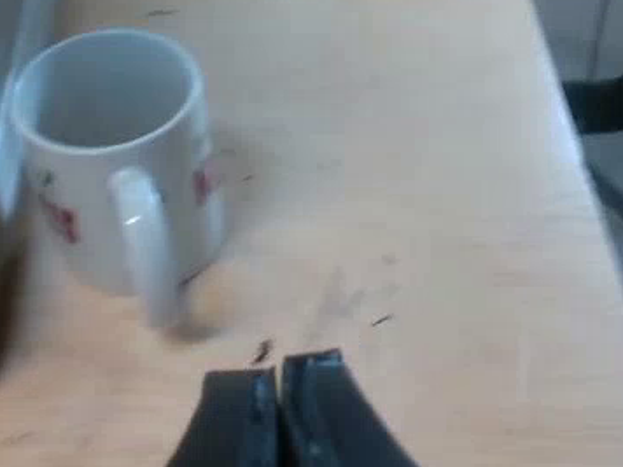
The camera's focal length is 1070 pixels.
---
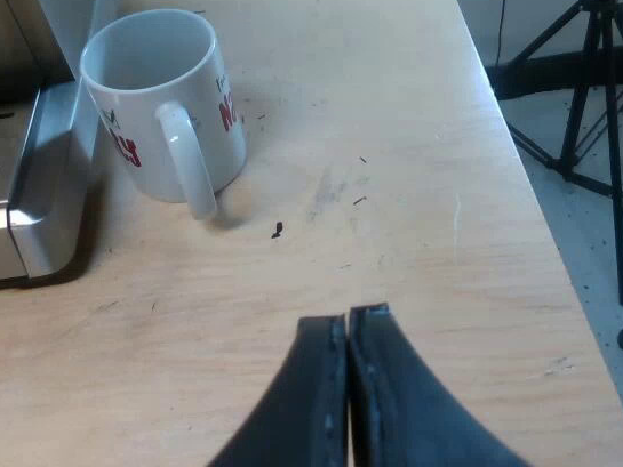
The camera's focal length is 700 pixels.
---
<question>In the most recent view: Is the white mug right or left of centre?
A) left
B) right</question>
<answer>A</answer>
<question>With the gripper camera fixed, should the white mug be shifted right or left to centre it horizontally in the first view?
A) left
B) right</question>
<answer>B</answer>
